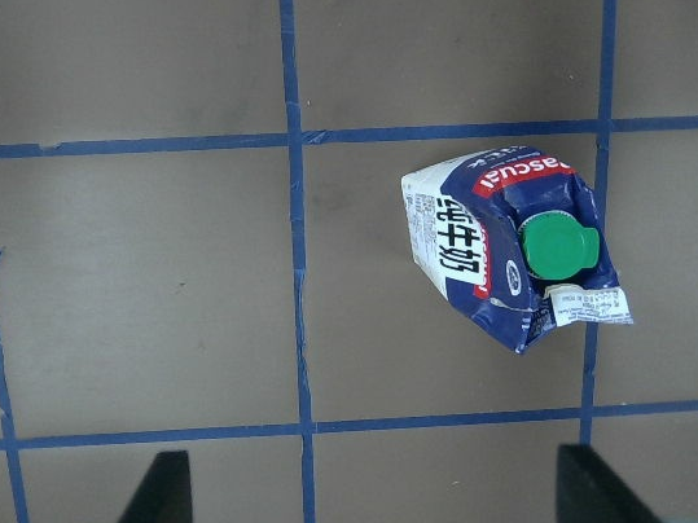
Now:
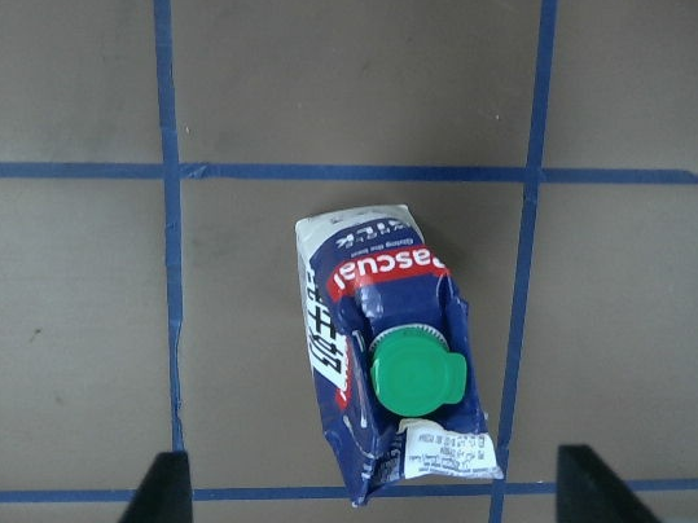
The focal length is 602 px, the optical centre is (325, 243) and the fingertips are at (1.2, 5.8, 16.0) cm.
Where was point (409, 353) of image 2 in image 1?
[552, 230]
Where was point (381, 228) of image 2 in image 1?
[506, 150]
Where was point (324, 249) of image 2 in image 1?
[456, 173]
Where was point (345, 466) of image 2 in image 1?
[499, 332]
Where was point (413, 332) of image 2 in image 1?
[553, 215]
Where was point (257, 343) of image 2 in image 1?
[371, 286]
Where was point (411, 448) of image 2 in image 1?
[558, 306]
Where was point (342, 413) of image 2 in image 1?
[486, 299]
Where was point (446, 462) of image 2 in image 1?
[588, 312]
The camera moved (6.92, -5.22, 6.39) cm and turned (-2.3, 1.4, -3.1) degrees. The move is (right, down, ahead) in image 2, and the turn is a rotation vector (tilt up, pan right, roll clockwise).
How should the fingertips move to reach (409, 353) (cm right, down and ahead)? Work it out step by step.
Match in image 1: (552, 230)
Lens distortion: small
Without the rotation = (552, 230) rotated by (2.3, -1.4, 3.1) degrees = (537, 218)
Shift in y = 218 - 353 = -135 px
Pixels from centre = 218 - 243 = -25 px
Depth = (focal length × move down - pixels from centre × move ahead) / shift = (602 × (-5.22) - (-25) × 6.39) / (-135) = (-3142.44 - (-159.75)) / (-135) = -2982.69 / (-135) = 22.1 cm
Right of the camera = (x - centre x) × depth / focal length = (409 - 325) × 22.1 / 602 = 3.1 cm
Down from the camera = (y - centre y) × depth / focal length = (353 - 243) × 22.1 / 602 = 4.0 cm
Offset = (right, down, depth) - fingertips = (3.1, 4.0, 22.1) - (1.2, 5.8, 16.0) = (1.9, -1.8, 6.1) cm
If I closed now, would that point be between the fingertips? no
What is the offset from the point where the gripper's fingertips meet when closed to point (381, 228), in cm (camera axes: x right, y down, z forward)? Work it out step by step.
Match in image 1: (506, 150)
Lens distortion: small
Without the rotation = (506, 150) rotated by (2.3, -1.4, 3.1) degrees = (497, 135)
Shift in x = 497 - 381 = 116 px
Pixels from centre = 497 - 325 = 172 px
Depth = (focal length × move right - pixels from centre × move ahead) / shift = (602 × 6.92 - 172 × 6.39) / 116 = (4165.84 - 1099.08) / 116 = 3066.76 / 116 = 26.4 cm
Right of the camera = (x - centre x) × depth / focal length = (381 - 325) × 26.4 / 602 = 2.5 cm
Down from the camera = (y - centre y) × depth / focal length = (228 - 243) × 26.4 / 602 = -0.7 cm
Offset = (right, down, depth) - fingertips = (2.5, -0.7, 26.4) - (1.2, 5.8, 16.0) = (1.3, -6.5, 10.4) cm
If I closed now, would that point be between the fingertips? no
